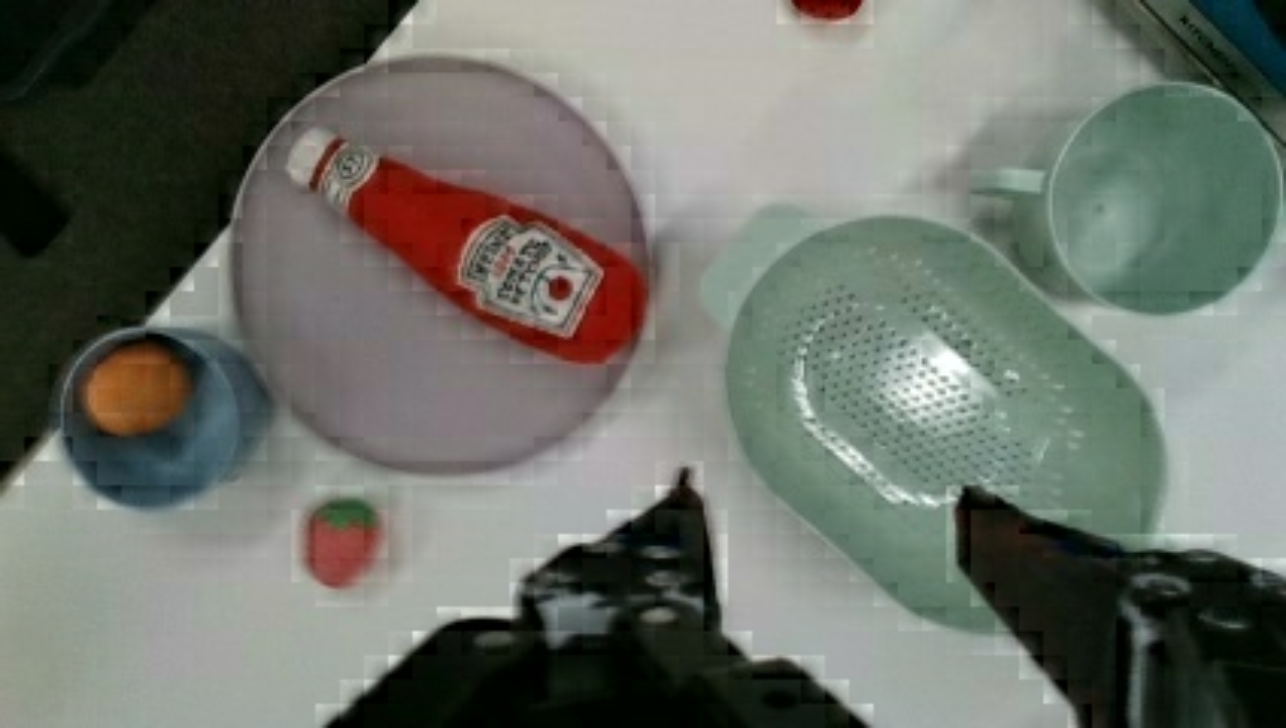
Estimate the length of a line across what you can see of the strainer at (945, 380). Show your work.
Actual span ≈ 17.2 cm
Edge pixels: (814, 523), (1030, 289)
Span in pixels = √((1030 - 814)² + (523 - 289)²) = 318 px
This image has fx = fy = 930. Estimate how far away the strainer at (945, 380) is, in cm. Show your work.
Depth = focal length · actual span / span in pixels = 930 · 17.2 / 318 = 50.3 cm
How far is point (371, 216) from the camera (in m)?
0.528
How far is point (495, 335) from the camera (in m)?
0.561
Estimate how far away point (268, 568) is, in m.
0.557
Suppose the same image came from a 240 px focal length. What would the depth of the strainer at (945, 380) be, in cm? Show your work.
Depth = focal length · actual span / span in pixels = 240 · 17.2 / 318 = 13.0 cm
